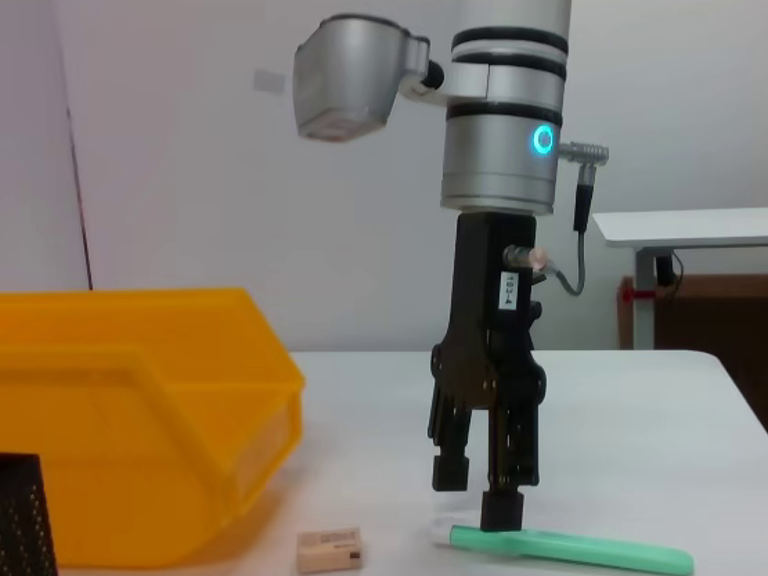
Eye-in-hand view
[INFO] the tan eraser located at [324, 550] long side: 3.1 centimetres
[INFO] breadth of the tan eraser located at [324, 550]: 2.0 centimetres
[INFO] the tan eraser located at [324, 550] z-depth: 41.7 centimetres
